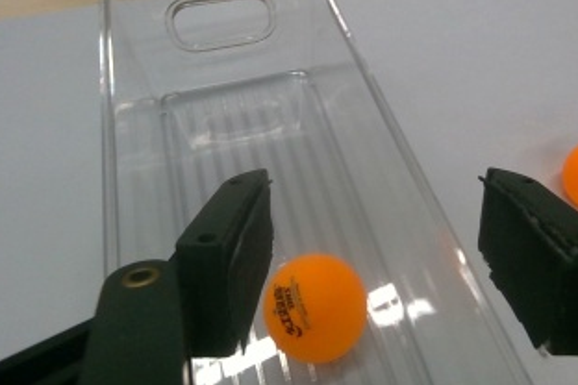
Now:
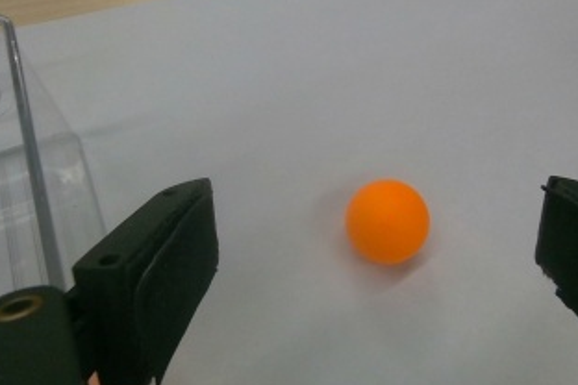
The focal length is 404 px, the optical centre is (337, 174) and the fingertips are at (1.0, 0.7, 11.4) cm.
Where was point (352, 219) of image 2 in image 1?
[577, 167]
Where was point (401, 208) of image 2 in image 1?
out of view
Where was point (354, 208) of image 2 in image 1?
out of view
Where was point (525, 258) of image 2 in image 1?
out of view
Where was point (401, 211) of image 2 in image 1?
out of view
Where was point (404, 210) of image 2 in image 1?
out of view
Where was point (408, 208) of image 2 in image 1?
out of view
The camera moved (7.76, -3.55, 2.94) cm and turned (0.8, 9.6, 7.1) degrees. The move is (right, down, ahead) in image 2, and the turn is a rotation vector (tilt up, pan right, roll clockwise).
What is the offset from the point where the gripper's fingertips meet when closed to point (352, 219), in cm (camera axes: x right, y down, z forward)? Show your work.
Match in image 1: (577, 167)
Lens distortion: small
Corrected for the turn = (577, 167) rotated by (-0.8, -9.6, -7.1) degrees = (491, 150)
Shift in x = 491 − 352 = 139 px
Pixels from centre = 491 − 337 = 154 px
Depth = (focal length × move right − pixels from centre × move ahead) / shift = (404 × 7.76 − 154 × 2.94) / 139 = (3135.04 − 452.76) / 139 = 2682.28 / 139 = 19.3 cm
Right of the camera = (x − centre x) × depth / focal length = (352 − 337) × 19.3 / 404 = 0.7 cm
Down from the camera = (y − centre y) × depth / focal length = (219 − 174) × 19.3 / 404 = 2.1 cm
From the fingertips = (right, down, depth) − fingertips = (0.7, 2.1, 19.3) − (1.0, 0.7, 11.4) = (-0.3, 1.4, 7.9) cm
Between the fingers? no
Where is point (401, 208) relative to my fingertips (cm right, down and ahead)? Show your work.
Match in image 1: out of view, so can't triangulate
Estimated depth ≈ 18.1 cm
Right of the camera = (x − centre x) × depth / focal length = (401 − 337) × 18.1 / 404 = 2.9 cm
Down from the camera = (y − centre y) × depth / focal length = (208 − 174) × 18.1 / 404 = 1.5 cm
From the fingertips = (right, down, depth) − fingertips = (2.9, 1.5, 18.1) − (1.0, 0.7, 11.4) = (1.9, 0.8, 6.7) cm
Between the fingers? no
